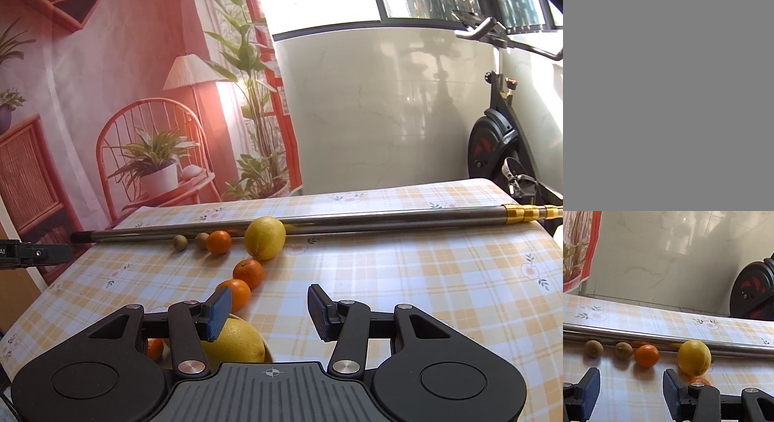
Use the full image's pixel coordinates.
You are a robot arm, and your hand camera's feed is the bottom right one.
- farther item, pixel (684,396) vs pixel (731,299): Pixel (731,299)
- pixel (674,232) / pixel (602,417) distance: 1.344 m
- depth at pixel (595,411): 0.287 m
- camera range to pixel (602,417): 0.284 m
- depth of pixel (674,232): 1.460 m
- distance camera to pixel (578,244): 1.049 m
